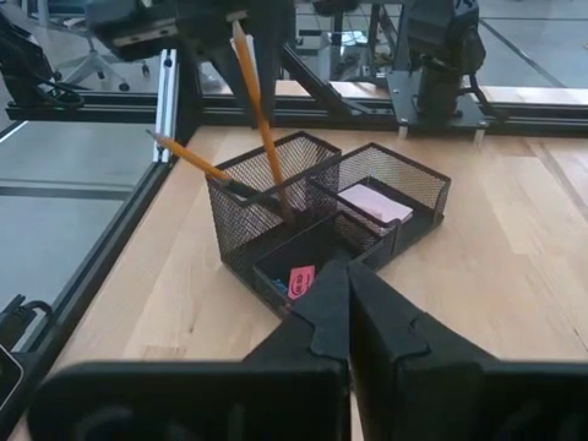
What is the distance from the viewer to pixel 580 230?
1.296ft

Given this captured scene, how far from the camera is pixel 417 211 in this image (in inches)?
16.29

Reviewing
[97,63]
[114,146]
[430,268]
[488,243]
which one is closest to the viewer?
[430,268]

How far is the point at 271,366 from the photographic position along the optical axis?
0.117 feet

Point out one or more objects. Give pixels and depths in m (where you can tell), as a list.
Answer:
- red eraser [300,281]
- leaning orange pencil [183,154]: 0.285 m
- black mesh organizer [328,210]

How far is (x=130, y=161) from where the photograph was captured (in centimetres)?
217.5

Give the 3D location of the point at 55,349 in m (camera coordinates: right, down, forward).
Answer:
(-0.180, 0.098, 0.305)

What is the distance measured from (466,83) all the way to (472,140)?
0.079m

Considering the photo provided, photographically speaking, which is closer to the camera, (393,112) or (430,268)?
(430,268)

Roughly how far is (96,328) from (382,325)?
0.309m

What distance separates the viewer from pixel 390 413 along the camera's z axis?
6.6cm

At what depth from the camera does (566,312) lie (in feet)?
1.043

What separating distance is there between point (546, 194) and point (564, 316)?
0.187m

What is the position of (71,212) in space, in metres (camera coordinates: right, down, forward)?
(-1.010, -0.036, 1.830)

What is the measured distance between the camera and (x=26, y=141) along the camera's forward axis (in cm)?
236.8

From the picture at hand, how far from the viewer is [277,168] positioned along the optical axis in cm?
31.2

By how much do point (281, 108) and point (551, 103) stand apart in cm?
43.1

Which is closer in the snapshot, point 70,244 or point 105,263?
point 105,263
